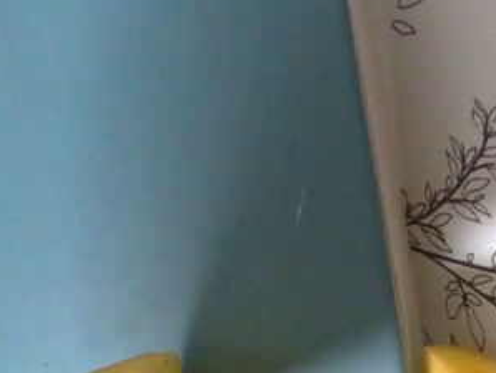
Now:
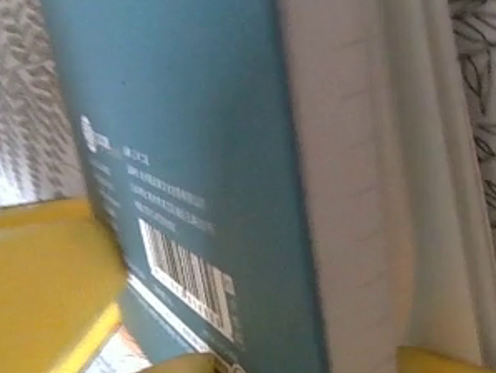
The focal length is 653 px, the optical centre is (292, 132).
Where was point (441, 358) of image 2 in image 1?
on the gripper
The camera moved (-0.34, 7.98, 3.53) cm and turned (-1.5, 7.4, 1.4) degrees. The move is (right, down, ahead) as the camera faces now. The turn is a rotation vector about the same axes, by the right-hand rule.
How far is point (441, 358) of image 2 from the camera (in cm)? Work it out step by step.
Match in image 1: it moves with the camera, so can't triangulate
Depth by eye ≈ 8.4 cm
